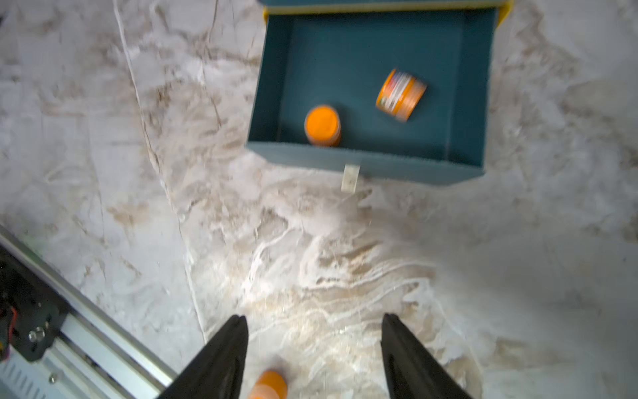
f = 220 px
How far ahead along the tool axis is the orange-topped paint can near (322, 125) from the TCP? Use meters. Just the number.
0.152
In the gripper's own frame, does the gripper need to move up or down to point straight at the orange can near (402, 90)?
up
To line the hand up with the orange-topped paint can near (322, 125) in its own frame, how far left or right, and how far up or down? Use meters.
0.006 right, 0.051 up
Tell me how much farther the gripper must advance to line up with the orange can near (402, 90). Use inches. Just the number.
6.5
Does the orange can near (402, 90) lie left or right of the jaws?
right
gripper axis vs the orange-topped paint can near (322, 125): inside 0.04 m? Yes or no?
no
